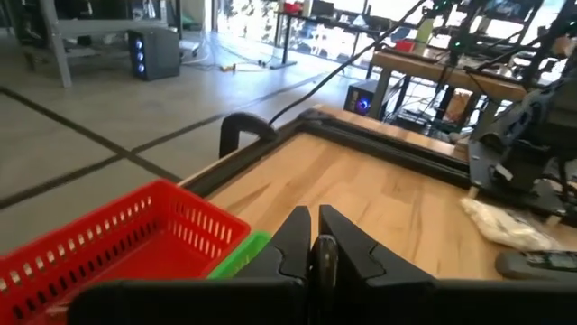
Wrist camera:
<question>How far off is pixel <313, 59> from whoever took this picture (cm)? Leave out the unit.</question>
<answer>475.7</answer>
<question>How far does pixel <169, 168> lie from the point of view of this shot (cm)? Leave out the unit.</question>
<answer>190.5</answer>
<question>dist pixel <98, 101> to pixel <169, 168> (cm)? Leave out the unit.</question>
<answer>136.0</answer>
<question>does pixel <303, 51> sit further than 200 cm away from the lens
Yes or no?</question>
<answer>yes</answer>
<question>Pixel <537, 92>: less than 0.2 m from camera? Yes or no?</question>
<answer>no</answer>
